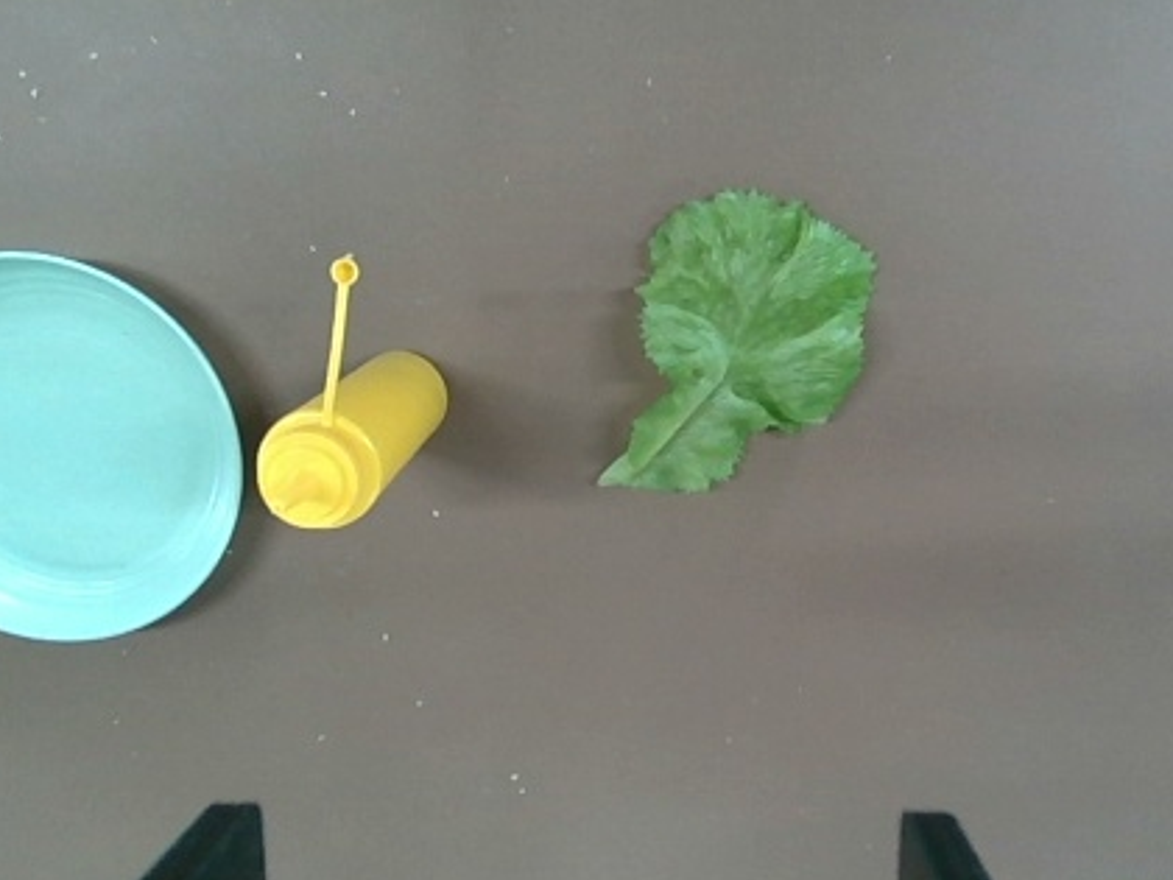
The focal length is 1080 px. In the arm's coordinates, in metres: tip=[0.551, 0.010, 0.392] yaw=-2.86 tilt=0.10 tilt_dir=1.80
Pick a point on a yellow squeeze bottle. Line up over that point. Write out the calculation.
Yellow squeeze bottle: at (342, 445)
Spot straight below the gripper: (638, 394)
Error right in the picture ≈ -0.107 m
Error up in the picture ≈ 0.007 m (measured in the arm's xy plane; from this camera angle, the point appears below the landing spot)
Picture right, in the arm's axes = (cos(yaw), sin(yaw)) = (cos(-2.86), sin(-2.86)) = (-0.961, -0.278)
Picture up, in the arm's axes = (-sin(yaw), cos(yaw)) = (0.278, -0.961)
Move = error right * picture right + error up * picture up = -0.107 * (-0.961, -0.278) + 0.007 * (0.278, -0.961) = (0.105, 0.023) m
Goal = tip + move = (0.551, 0.010) + (0.105, 0.023) = (0.656, 0.033) m
Length of the move = sqrt(0.105^2 + 0.023^2) = 0.107 m
Lined up to begin with (within 0.02 m)? 0.107 >= 0.02, so no
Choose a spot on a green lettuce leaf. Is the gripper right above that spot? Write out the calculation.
Green lettuce leaf: at (758, 291)
Spot straight below the gripper: (638, 394)
Error right in the picture ≈ 0.060 m
Error up in the picture ≈ 0.051 m
Picture right, in the arm's axes = (cos(yaw), sin(yaw)) = (cos(-2.86), sin(-2.86)) = (-0.961, -0.278)
Picture up, in the arm's axes = (-sin(yaw), cos(yaw)) = (0.278, -0.961)
Move = error right * picture right + error up * picture up = 0.060 * (-0.961, -0.278) + 0.051 * (0.278, -0.961) = (-0.043, -0.066) m
Goal = tip + move = (0.551, 0.010) + (-0.043, -0.066) = (0.508, -0.056) m
Length of the move = sqrt((-0.043)^2 + (-0.066)^2) = 0.079 m
Lined up (within 0.02 m)? 0.079 >= 0.02, so no
